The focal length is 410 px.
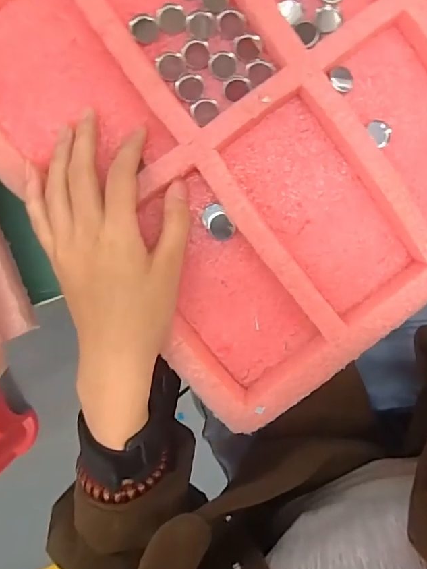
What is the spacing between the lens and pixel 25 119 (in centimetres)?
25.6

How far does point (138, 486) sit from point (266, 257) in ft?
0.525

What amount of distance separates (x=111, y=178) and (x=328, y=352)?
17.0cm

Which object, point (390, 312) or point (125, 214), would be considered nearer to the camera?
point (125, 214)

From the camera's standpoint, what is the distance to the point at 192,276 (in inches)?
10.88

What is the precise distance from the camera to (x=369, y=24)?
0.238m

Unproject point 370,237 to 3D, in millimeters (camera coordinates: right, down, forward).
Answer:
(107, -32, 271)

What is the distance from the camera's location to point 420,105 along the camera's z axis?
0.849ft

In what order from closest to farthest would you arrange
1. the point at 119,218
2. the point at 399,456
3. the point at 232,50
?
the point at 119,218 < the point at 232,50 < the point at 399,456

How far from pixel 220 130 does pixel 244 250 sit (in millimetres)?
78

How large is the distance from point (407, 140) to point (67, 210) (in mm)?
223

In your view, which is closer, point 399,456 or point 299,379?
point 299,379

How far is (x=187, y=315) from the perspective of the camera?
27.8 cm

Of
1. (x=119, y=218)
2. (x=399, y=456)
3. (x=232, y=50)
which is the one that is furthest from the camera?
(x=399, y=456)

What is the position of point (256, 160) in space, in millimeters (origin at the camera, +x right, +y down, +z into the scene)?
(29, -82, 263)

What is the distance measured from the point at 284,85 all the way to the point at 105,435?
235mm

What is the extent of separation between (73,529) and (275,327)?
0.598ft

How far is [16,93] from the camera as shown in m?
0.256

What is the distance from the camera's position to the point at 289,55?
24.1cm

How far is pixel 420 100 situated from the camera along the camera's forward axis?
259mm

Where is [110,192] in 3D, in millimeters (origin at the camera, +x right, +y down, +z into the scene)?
(-58, -53, 236)

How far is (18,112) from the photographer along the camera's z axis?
0.256 m
